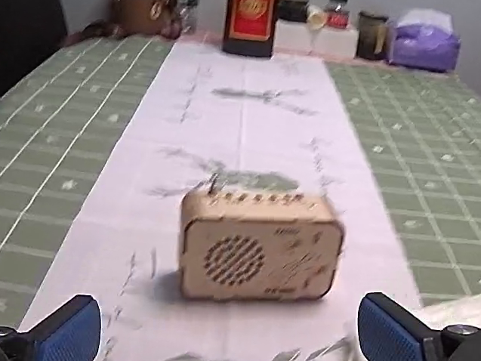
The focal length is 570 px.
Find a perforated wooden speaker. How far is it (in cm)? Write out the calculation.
Pixel: (245, 243)
Endpoints: (181, 243), (341, 248)
Apparent size = √((341 − 181)² + (248 − 243)²) = 160 px
Actual size ≈ 11.4 cm
Depth = focal length × actual size / apparent size = 570 × 11.4 / 160 = 40.6 cm
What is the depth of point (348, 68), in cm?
107.4
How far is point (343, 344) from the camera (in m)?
0.381
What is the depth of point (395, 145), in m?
0.734
